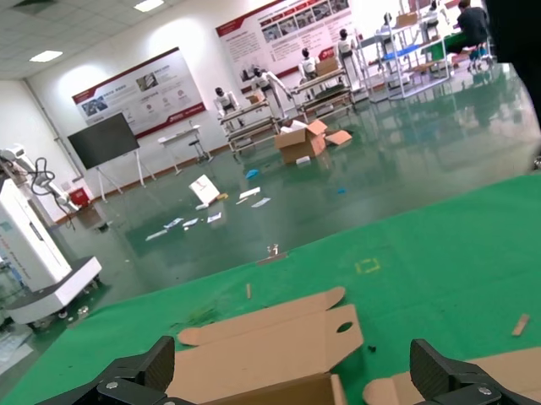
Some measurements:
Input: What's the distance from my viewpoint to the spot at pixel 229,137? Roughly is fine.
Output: It's 692 cm away.
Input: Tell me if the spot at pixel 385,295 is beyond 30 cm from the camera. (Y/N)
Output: Y.
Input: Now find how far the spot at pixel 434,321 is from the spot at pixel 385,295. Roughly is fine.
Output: Best guess: 9 cm.
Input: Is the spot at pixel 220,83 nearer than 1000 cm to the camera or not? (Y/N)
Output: Y.
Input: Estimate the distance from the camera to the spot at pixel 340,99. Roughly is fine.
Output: About 690 cm.
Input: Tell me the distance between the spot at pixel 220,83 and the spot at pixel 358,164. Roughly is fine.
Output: 454 cm
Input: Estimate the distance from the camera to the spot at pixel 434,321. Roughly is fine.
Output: That's 43 cm.
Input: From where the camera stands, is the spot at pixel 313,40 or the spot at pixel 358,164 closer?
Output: The spot at pixel 358,164 is closer.
